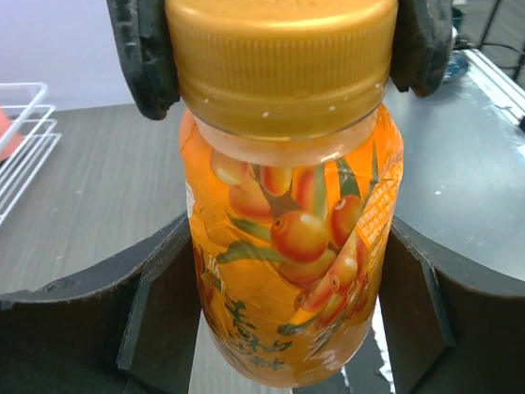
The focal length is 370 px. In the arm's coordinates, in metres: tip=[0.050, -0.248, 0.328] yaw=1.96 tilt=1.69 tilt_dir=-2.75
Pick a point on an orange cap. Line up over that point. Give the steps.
Orange cap: pixel (282, 31)
Spot straight below the gripper: below the picture
Gap right in the picture ≈ 0.002 m
Gap up in the picture ≈ -0.041 m (as if seen from straight overhead; perspective puts the point's pixel above the landing spot)
Picture right, in the arm's axes = (cos(yaw), sin(yaw)) = (cos(1.96), sin(1.96)) = (-0.379, 0.925)
Picture up, in the arm's axes = (-sin(yaw), cos(yaw)) = (-0.925, -0.379)
Move = gap right · picture right + gap up · picture up = 0.002 · (-0.379, 0.925) + (-0.041) · (-0.925, -0.379) = (0.037, 0.017) m
Target = tip + move = (0.050, -0.248) + (0.037, 0.017) = (0.087, -0.231) m
Distance to move = √(0.037² + 0.017²) = 0.041 m
Lined up before moving (within 0.02 m)? 0.041 ≥ 0.02, so no
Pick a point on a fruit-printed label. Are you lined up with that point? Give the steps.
Fruit-printed label: pixel (289, 238)
Spot straight below the gripper: below the picture
Gap right in the picture ≈ 0.001 m
Gap up in the picture ≈ -0.048 m (as if seen from straight overhead; perspective puts the point's pixel above the landing spot)
Picture right, in the arm's axes = (cos(yaw), sin(yaw)) = (cos(1.96), sin(1.96)) = (-0.379, 0.925)
Picture up, in the arm's axes = (-sin(yaw), cos(yaw)) = (-0.925, -0.379)
Move = gap right · picture right + gap up · picture up = 0.001 · (-0.379, 0.925) + (-0.048) · (-0.925, -0.379) = (0.044, 0.019) m
Target = tip + move = (0.050, -0.248) + (0.044, 0.019) = (0.094, -0.229) m
Distance to move = √(0.044² + 0.019²) = 0.048 m
Lined up (within 0.02 m)? 0.048 ≥ 0.02, so no
